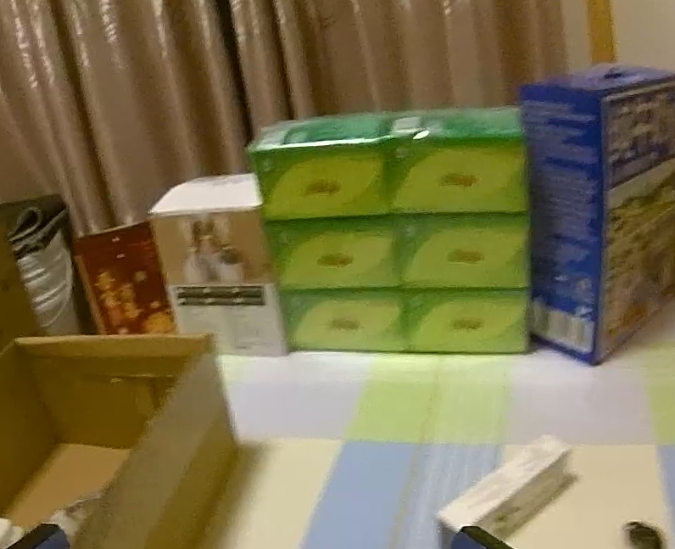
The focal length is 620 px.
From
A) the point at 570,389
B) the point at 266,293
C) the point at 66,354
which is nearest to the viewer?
the point at 66,354

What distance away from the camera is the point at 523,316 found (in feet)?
2.12

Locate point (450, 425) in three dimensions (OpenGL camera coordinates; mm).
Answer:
(108, -138, -575)

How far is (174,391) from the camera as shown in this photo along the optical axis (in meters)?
0.44

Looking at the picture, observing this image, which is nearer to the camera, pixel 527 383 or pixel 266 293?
pixel 527 383

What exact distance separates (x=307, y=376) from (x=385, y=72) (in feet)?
3.41

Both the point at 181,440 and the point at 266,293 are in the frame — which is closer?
the point at 181,440

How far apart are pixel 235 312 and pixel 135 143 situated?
1144mm

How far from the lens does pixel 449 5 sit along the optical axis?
1400 millimetres

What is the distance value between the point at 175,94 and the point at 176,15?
0.712 ft

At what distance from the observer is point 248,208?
0.65m

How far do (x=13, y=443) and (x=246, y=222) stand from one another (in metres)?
0.33

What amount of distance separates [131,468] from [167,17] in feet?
4.66

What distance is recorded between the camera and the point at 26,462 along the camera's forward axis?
553 mm

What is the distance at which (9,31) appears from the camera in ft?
5.14

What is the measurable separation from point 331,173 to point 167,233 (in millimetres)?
203

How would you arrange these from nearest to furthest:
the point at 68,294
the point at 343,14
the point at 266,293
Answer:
the point at 266,293
the point at 343,14
the point at 68,294

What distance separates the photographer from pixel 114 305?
0.73 m

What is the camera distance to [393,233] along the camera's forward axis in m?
0.64

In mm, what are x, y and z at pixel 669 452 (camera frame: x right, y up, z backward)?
(302, -144, -494)

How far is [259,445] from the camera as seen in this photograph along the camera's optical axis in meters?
0.58

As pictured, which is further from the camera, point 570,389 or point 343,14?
point 343,14

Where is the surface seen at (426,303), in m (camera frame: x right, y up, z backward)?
(0.093, -0.029, -0.663)
